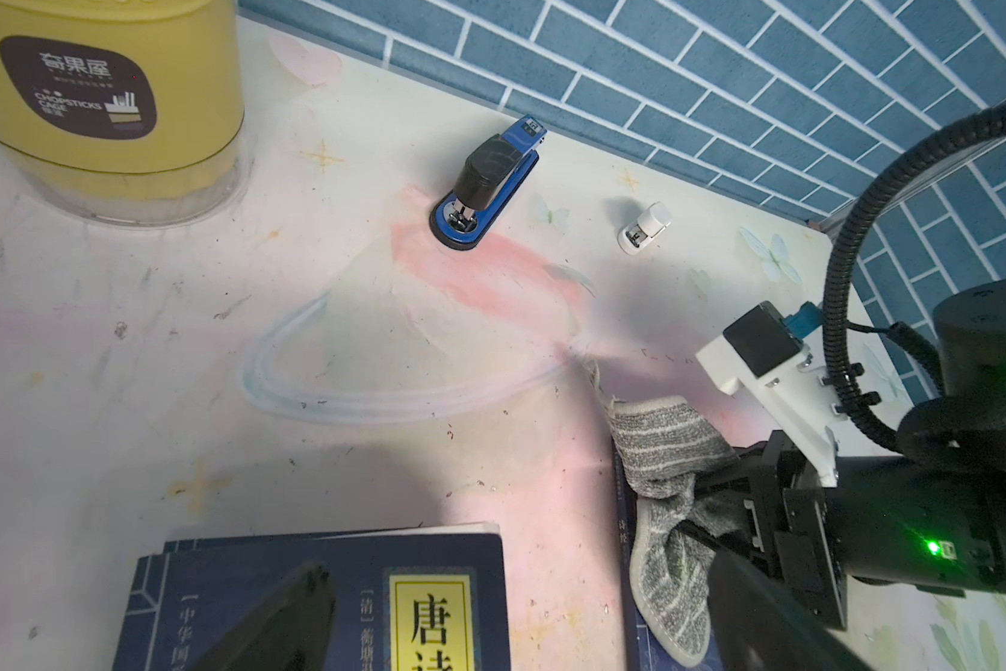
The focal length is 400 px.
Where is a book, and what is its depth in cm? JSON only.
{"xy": [371, 599], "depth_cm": 14.4}
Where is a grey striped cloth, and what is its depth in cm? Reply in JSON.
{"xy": [672, 446], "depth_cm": 24.4}
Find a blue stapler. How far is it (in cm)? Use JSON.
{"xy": [499, 165], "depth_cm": 28.4}
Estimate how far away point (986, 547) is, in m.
0.157
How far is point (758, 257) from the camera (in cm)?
52.8
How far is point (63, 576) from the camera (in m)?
0.160
